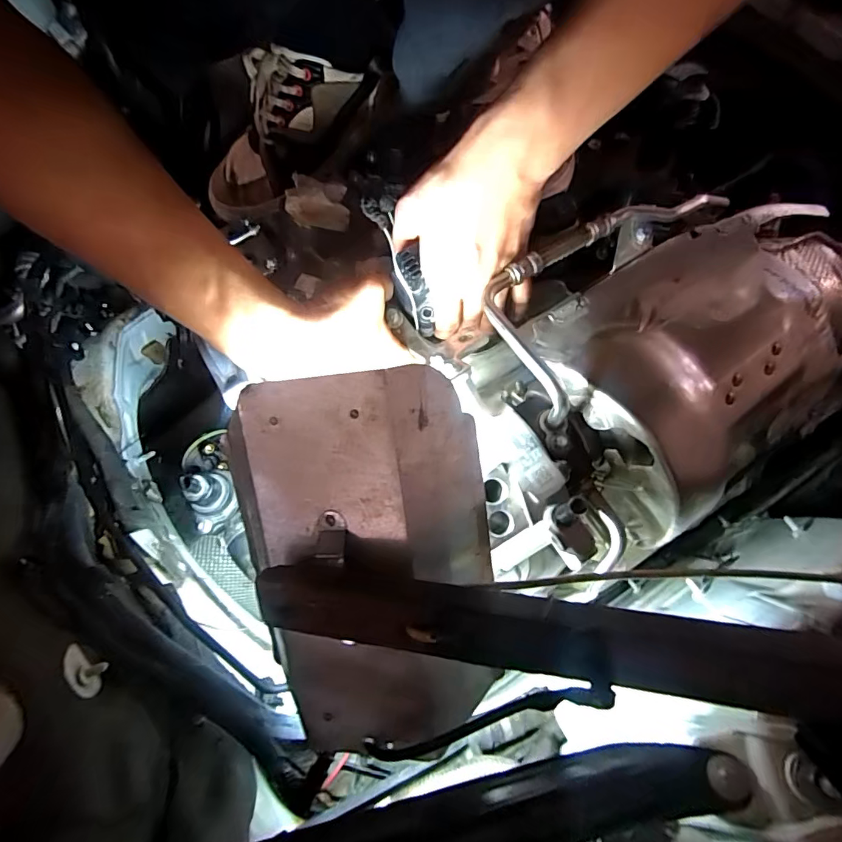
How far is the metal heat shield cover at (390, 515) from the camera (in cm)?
27.3
